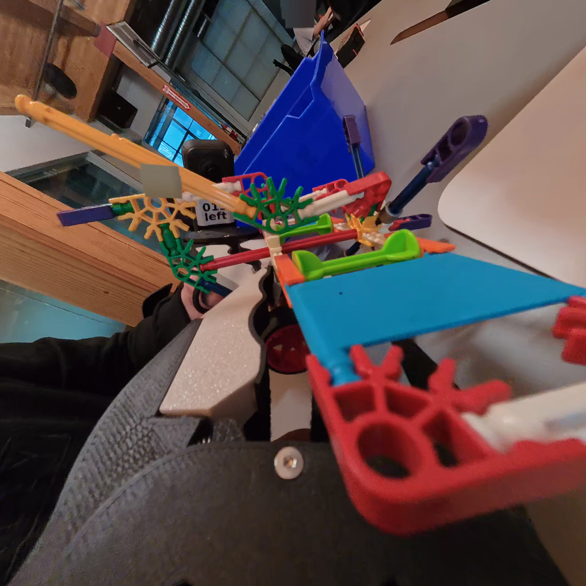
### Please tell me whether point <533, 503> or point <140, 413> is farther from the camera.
Probably point <533, 503>.

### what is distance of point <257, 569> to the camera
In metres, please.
0.04 m, roughly.

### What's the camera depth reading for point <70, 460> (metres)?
0.26 m or so.

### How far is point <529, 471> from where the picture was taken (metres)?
Roughly 0.03 m from the viewpoint.

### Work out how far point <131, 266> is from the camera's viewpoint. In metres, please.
0.67 m from the camera.

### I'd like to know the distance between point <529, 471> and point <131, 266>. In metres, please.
Roughly 0.80 m in a straight line.

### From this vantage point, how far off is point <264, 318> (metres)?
0.11 m.

